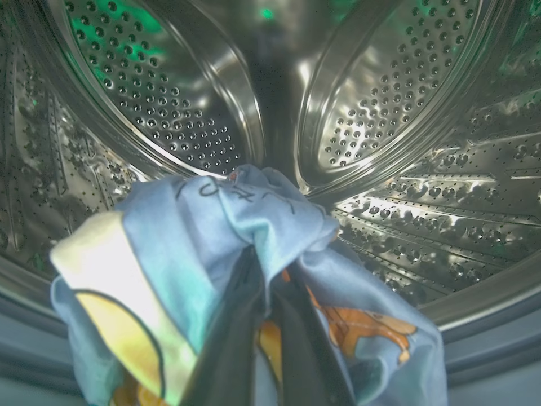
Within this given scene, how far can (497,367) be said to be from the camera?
0.405 feet

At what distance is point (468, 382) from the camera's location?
0.130 meters

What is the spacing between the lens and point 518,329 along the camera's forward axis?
12.2 centimetres

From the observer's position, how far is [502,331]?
0.417 ft

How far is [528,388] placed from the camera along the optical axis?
0.111 meters

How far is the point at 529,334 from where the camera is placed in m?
0.118

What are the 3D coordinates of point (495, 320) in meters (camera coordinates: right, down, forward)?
(0.109, 0.057, 0.132)

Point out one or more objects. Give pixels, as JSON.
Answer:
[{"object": "clothes", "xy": [185, 236]}]

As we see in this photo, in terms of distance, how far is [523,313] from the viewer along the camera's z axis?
0.403 ft

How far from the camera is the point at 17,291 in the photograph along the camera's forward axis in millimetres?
138
